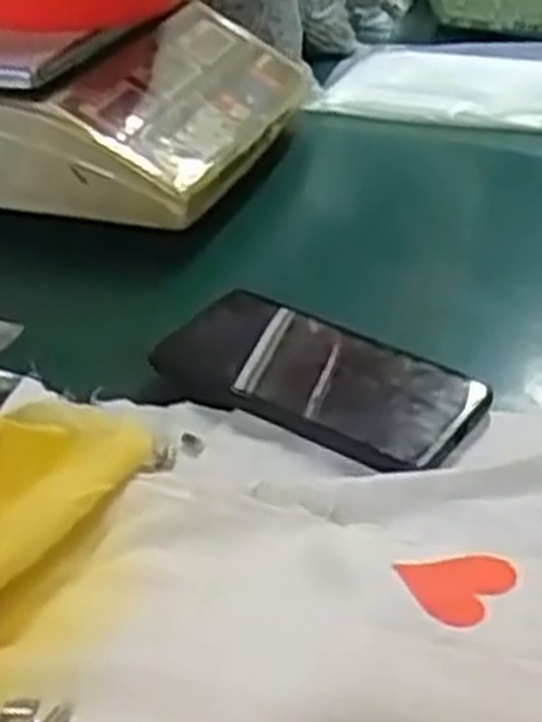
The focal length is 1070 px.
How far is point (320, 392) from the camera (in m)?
0.52
